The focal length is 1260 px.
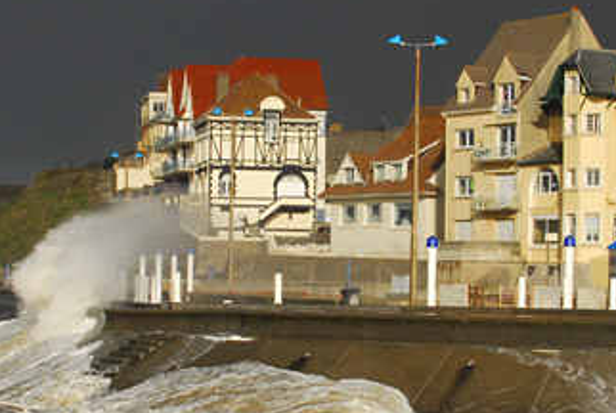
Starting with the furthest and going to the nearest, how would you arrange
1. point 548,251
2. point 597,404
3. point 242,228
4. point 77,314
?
point 242,228 > point 548,251 > point 77,314 > point 597,404

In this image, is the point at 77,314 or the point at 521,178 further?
the point at 521,178

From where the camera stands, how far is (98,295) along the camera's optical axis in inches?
1682

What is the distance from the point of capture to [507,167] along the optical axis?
53056mm

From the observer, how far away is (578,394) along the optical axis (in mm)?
20257

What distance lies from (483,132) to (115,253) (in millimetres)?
17046

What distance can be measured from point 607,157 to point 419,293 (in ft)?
31.2

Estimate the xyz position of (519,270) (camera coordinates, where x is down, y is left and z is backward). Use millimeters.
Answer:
(2518, -8280, -49364)

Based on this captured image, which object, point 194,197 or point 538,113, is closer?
point 538,113

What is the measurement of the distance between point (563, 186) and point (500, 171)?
4.31 metres

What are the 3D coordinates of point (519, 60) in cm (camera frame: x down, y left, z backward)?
(-626, -905, -5431)

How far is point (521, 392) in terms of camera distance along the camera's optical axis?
2068 cm

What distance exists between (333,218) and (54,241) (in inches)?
536

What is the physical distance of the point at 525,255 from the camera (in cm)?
5039

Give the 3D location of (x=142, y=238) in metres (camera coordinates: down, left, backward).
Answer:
(1.62, 8.46, -64.08)

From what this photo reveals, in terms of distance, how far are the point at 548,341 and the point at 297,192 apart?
52750 millimetres

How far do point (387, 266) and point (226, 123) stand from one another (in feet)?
83.4

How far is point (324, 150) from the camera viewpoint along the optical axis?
256 ft

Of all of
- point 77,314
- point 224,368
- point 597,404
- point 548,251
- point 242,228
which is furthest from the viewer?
point 242,228

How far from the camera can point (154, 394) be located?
23611mm

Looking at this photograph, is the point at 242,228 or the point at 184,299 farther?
the point at 242,228

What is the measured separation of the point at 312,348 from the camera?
2565 cm

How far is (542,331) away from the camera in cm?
2274
